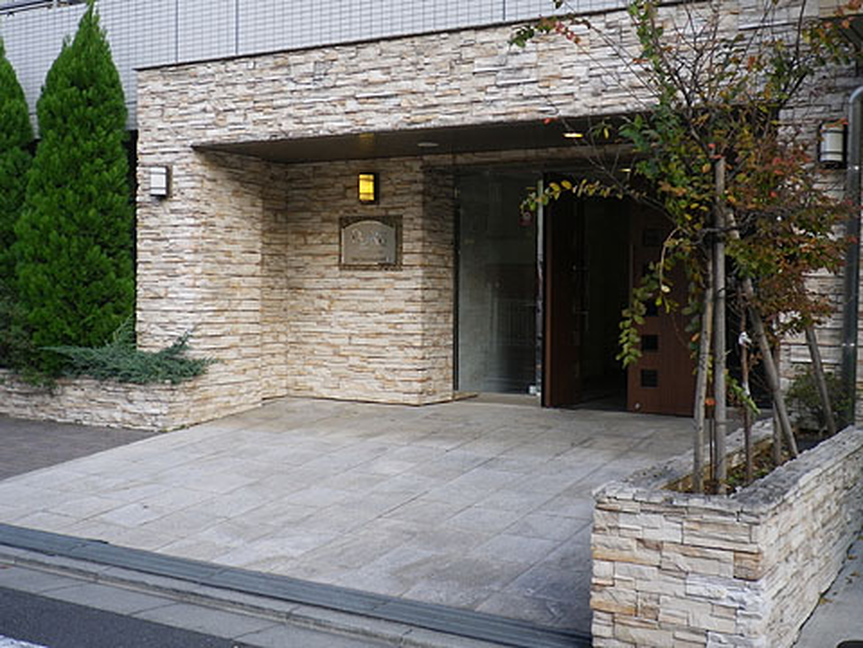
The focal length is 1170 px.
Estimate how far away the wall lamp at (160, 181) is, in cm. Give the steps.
Endpoints: (159, 165), (159, 198)
Real size ≈ 27.2 cm
Size in pixels = 198 - 165 = 33 px
Distance = focal length * real size / size in pixels = 1170 * 27.2 / 33 = 964.4 cm
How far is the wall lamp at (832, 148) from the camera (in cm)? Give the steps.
Endpoints: (832, 122), (832, 168)
Real size ≈ 27.5 cm
Size in pixels = 168 - 122 = 46 px
Distance = focal length * real size / size in pixels = 1170 * 27.5 / 46 = 699.5 cm
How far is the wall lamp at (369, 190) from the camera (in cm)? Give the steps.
Endpoints: (367, 172), (367, 204)
Real size ≈ 27.7 cm
Size in pixels = 204 - 172 = 32 px
Distance = focal length * real size / size in pixels = 1170 * 27.7 / 32 = 1012.8 cm
